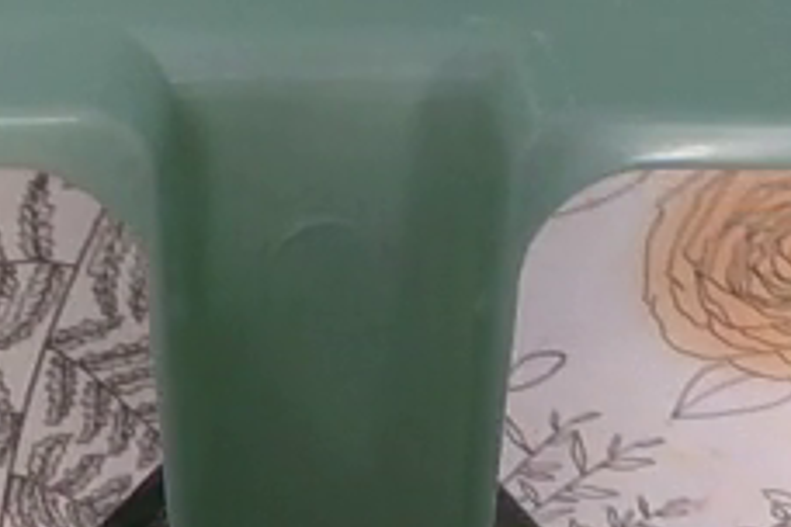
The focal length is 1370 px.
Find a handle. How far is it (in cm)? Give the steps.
Pixel: (338, 296)
Opposite edges: (175, 518), (490, 518)
Size in pixels = 490 − 175 = 315 px
Physical size ≈ 2.5 cm
Depth = focal length × physical size / size in pixels = 1370 × 2.5 / 315 = 10.9 cm
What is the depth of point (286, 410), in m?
0.103
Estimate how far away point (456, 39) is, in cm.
9.7
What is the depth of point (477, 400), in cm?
10.3
